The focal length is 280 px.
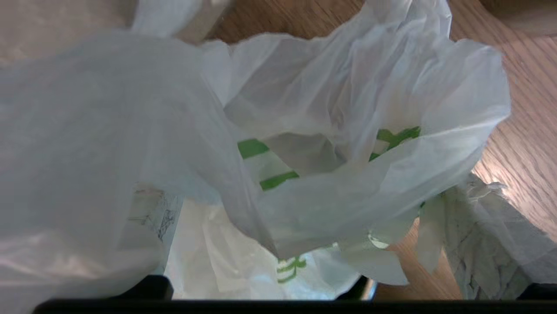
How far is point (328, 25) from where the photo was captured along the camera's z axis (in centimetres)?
40.6
